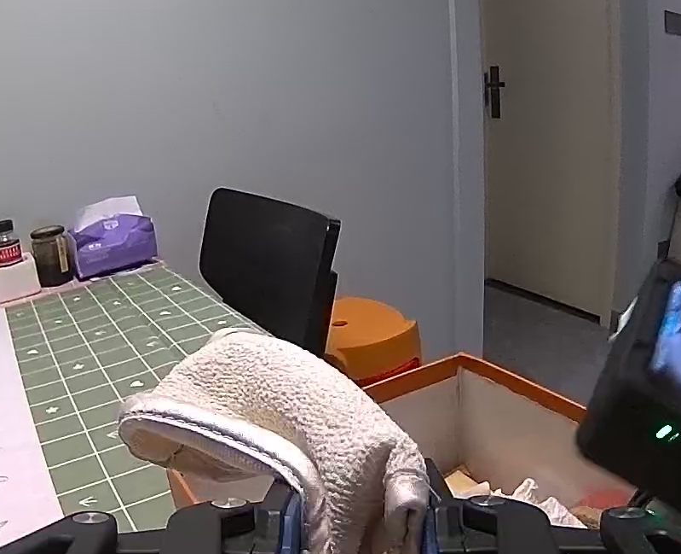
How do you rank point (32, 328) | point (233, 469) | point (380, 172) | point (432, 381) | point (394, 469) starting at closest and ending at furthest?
point (394, 469)
point (233, 469)
point (432, 381)
point (32, 328)
point (380, 172)

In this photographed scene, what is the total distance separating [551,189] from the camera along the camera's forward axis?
2.744 metres

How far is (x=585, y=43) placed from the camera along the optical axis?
2.395m

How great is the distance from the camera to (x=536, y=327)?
2.627 m

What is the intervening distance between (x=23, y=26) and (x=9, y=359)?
621 mm

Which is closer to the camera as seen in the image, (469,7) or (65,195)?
(65,195)

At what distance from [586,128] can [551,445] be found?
7.962ft

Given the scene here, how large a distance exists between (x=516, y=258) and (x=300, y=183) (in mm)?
1898

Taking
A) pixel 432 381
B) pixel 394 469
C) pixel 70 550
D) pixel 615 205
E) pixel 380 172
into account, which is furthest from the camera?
pixel 615 205

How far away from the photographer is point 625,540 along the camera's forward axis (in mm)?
82

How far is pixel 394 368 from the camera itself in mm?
1187

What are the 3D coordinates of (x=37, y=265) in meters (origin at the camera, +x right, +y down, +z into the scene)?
(-0.538, -0.027, 1.042)

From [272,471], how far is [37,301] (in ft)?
3.208

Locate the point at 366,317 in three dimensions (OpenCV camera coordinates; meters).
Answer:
(0.051, 0.081, 1.271)

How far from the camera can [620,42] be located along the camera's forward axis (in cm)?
218.5

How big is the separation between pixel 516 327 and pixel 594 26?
131.8 centimetres

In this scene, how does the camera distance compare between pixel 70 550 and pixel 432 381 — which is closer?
pixel 70 550

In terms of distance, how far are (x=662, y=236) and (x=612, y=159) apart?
394mm

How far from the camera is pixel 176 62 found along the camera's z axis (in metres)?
1.167

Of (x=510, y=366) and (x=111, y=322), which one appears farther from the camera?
(x=510, y=366)

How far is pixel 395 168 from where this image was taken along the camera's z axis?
1.520m

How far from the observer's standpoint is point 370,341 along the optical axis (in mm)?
1169

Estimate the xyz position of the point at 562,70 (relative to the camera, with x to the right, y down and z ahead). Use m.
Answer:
(0.945, -0.904, 2.539)
